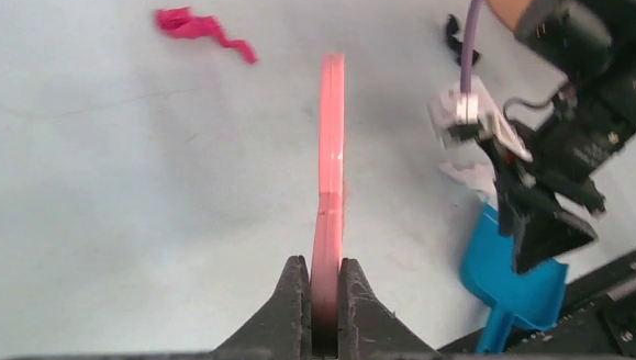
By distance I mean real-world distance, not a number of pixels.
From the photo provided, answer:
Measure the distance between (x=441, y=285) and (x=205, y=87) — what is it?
11.85 inches

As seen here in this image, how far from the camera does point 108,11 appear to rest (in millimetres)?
469

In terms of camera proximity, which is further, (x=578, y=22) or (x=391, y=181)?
(x=391, y=181)

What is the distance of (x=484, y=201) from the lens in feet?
1.715

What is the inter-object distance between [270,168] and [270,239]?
0.071 metres

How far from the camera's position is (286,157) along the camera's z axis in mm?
463

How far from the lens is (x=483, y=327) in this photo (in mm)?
452

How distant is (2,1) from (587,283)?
0.657 m

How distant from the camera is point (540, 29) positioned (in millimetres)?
308

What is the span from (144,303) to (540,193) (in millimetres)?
315

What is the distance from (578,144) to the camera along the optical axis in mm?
341

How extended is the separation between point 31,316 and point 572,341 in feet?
1.644

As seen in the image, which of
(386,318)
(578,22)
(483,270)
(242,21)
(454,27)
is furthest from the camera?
(454,27)

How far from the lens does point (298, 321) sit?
91mm

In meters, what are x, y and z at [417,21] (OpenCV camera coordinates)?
(0.129, -0.202, 0.615)

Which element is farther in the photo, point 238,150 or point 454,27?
point 454,27

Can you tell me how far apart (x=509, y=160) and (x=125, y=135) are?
1.047 feet

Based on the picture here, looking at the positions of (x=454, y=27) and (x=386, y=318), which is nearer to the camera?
(x=386, y=318)

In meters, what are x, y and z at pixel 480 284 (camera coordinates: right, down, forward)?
(0.163, 0.105, 0.460)

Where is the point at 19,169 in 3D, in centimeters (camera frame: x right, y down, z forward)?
(-23.4, -0.8, 37.8)

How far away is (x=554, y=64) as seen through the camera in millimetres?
326

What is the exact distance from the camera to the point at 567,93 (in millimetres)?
347

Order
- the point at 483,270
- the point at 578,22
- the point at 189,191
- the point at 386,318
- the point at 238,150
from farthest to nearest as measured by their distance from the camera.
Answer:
the point at 483,270 > the point at 238,150 > the point at 189,191 > the point at 578,22 > the point at 386,318
